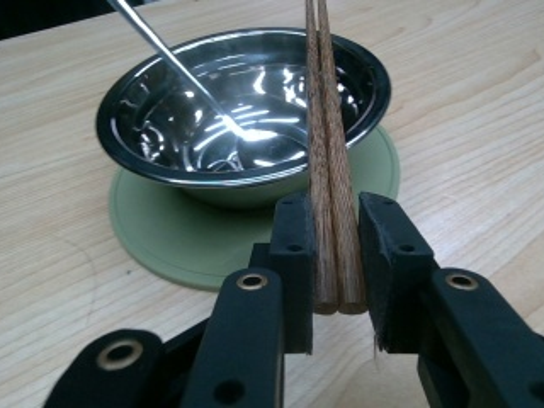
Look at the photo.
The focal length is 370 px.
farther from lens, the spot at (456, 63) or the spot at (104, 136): The spot at (456, 63).
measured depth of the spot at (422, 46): 29.2 cm.
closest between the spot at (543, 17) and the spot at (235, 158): The spot at (235, 158).
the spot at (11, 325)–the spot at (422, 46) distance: 32.2 cm.
